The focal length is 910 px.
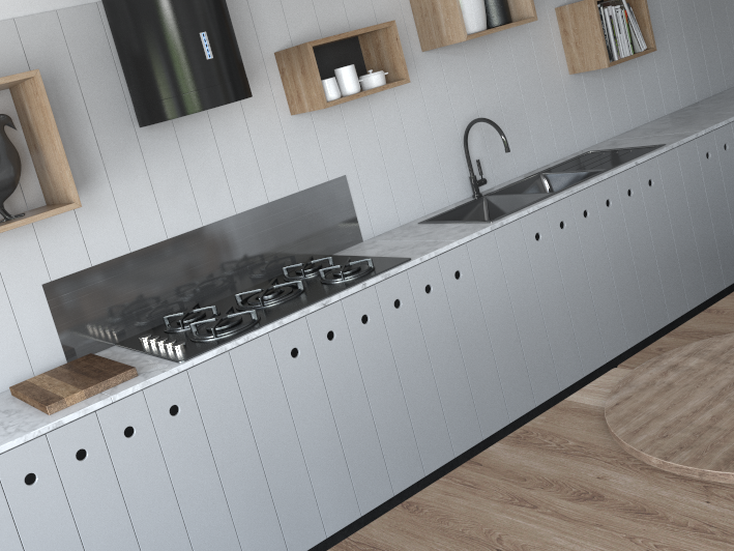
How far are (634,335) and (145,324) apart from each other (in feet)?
7.01

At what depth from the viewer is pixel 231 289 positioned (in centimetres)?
355

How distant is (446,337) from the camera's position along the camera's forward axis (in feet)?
11.4

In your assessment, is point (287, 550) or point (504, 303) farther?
point (504, 303)

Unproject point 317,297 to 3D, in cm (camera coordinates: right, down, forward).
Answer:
(-17, 8, 317)

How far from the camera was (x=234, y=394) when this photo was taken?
2936 mm

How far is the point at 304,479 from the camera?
122 inches

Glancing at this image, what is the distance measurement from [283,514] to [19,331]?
1081 mm

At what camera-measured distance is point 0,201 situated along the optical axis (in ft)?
9.36

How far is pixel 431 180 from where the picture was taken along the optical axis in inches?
163

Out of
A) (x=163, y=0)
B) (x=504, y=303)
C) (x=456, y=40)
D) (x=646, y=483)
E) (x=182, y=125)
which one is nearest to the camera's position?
(x=646, y=483)

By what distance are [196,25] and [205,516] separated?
1580mm

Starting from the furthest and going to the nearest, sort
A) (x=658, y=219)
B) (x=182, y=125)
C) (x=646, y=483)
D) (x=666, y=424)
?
(x=658, y=219)
(x=182, y=125)
(x=666, y=424)
(x=646, y=483)

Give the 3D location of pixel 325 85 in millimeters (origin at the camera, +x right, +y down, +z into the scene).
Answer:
(-163, -737, 3508)

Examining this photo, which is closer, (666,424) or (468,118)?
(666,424)

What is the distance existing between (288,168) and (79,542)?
1660mm

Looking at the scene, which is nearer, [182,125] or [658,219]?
[182,125]

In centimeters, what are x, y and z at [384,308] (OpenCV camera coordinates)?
(6, 11, 328)

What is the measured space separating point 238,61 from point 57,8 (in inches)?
26.3

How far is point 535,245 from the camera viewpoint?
12.2 ft

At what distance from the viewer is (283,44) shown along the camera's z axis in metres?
3.64

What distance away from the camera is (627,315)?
13.4ft

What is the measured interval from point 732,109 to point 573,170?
1.11 m
